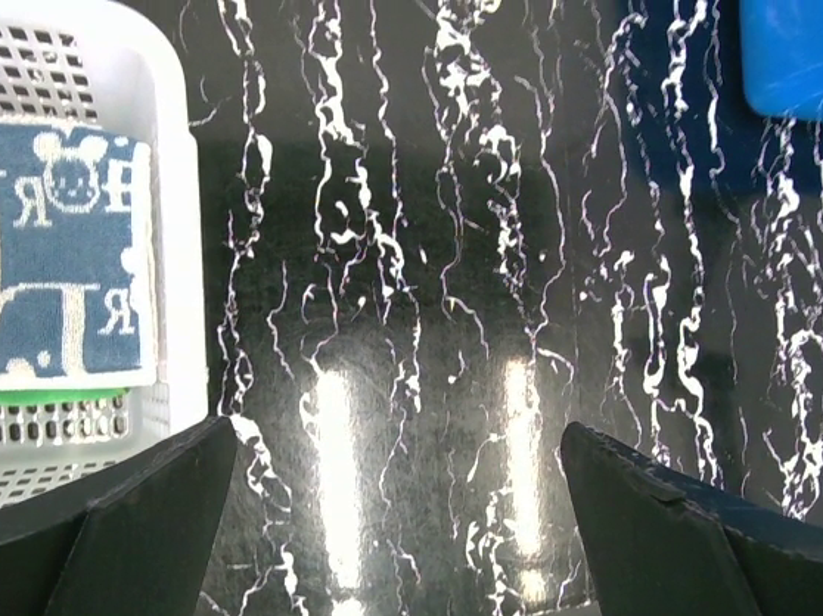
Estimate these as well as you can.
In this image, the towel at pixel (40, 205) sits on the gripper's left.
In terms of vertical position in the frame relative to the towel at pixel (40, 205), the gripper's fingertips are further down.
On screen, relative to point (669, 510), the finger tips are higher.
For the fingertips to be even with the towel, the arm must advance 15.1 cm.
